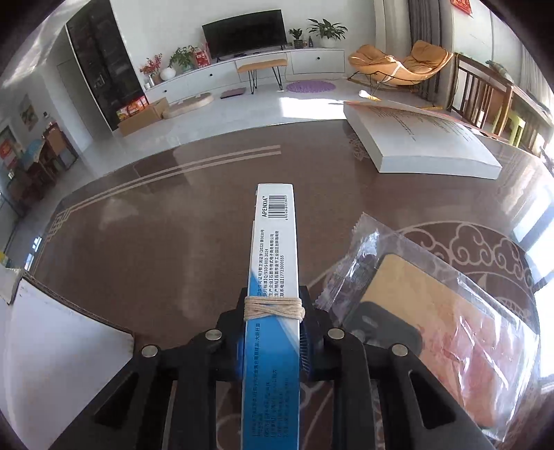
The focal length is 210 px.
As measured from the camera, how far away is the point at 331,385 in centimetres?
9.6

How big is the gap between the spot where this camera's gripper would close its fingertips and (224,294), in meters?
0.032

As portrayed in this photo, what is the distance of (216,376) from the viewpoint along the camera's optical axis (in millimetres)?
63

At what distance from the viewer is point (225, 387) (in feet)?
0.337

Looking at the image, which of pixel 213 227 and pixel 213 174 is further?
pixel 213 174

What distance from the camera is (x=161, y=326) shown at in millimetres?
130

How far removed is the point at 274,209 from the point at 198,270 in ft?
0.255

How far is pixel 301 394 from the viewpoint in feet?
0.314

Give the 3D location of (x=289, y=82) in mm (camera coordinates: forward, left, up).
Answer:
(1816, -195, 1680)

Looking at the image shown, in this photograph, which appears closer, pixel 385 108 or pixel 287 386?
pixel 287 386

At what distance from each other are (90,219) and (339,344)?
0.335 meters

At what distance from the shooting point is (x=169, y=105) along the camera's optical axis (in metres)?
2.006

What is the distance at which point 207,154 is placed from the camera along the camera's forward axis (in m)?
0.242

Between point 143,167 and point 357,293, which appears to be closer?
point 357,293

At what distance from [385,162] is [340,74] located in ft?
8.187

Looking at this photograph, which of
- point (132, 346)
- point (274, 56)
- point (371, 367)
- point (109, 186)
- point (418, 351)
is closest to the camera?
point (371, 367)

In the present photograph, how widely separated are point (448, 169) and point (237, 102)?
2056mm

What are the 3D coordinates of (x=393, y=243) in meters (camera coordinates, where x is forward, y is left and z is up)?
(0.134, -0.086, -0.002)

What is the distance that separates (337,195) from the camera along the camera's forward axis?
0.170 meters

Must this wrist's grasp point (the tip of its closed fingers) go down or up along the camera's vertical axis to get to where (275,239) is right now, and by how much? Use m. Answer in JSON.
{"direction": "up", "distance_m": 0.035}

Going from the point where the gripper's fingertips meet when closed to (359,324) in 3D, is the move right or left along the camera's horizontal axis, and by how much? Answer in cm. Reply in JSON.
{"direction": "right", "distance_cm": 4.8}

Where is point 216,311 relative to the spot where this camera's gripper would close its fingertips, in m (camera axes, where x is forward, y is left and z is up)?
(0.001, 0.035, -0.011)

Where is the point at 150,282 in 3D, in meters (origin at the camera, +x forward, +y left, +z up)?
(0.151, 0.099, -0.034)

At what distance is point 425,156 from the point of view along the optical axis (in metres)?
0.156

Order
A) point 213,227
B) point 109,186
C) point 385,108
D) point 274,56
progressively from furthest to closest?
point 274,56 > point 109,186 > point 385,108 > point 213,227

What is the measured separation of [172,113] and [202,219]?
2.348 metres

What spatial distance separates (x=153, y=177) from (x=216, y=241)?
15.7 cm
